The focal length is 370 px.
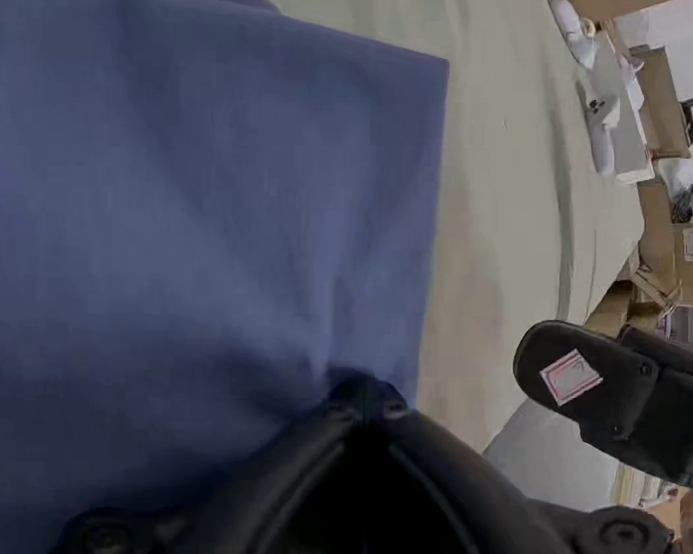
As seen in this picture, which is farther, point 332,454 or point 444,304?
point 444,304

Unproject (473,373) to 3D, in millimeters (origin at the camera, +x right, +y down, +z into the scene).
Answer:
(62, 49, 175)

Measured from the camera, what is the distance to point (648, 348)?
11.6cm

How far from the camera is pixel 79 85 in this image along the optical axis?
64 millimetres

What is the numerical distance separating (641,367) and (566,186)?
23.9cm

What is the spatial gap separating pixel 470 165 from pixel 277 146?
0.121 m

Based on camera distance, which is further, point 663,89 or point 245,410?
point 663,89

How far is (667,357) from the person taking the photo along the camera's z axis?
10.8 cm

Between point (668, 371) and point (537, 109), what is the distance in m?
0.249

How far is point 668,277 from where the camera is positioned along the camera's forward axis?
106.0cm

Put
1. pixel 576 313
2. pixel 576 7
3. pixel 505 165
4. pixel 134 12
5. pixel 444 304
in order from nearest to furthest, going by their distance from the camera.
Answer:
pixel 134 12
pixel 444 304
pixel 505 165
pixel 576 313
pixel 576 7

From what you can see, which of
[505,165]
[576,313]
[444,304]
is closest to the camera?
[444,304]

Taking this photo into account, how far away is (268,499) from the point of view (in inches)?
2.50

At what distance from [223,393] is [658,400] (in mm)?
147

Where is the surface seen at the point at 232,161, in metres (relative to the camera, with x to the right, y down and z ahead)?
(-0.031, -0.030, 0.093)

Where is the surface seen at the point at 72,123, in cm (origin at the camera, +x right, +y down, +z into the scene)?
(-6.2, -3.2, 6.5)

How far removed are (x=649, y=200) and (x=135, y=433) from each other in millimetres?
1617

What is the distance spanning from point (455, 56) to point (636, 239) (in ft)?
2.356

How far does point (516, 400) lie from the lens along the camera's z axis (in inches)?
8.19

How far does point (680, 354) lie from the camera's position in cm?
10.6

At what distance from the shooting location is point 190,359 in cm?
8.7

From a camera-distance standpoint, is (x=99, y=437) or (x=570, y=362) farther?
(x=570, y=362)

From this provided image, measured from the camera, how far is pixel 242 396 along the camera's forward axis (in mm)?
95
